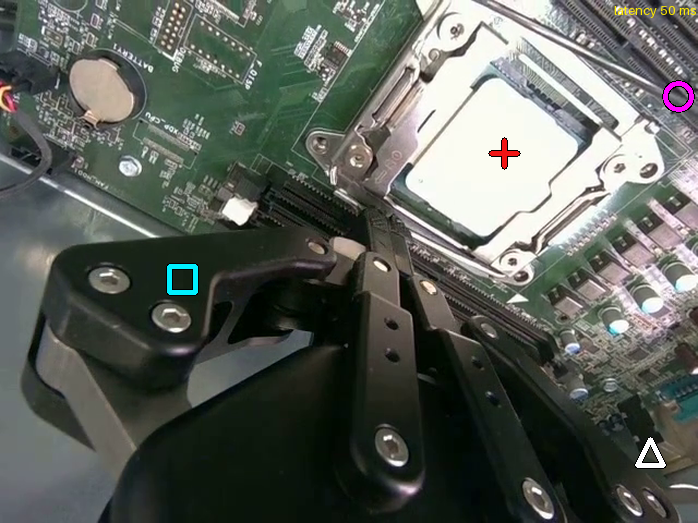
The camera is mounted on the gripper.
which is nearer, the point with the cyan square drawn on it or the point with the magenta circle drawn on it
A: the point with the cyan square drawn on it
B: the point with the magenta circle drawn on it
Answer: A
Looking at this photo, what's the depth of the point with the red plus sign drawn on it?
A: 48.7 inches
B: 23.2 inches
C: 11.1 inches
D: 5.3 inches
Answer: D
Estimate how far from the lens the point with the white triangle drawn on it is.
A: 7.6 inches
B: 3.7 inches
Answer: A
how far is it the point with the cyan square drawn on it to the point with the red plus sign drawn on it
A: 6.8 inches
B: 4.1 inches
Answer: B
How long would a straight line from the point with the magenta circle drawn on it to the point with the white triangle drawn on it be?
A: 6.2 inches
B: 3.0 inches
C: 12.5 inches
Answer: A
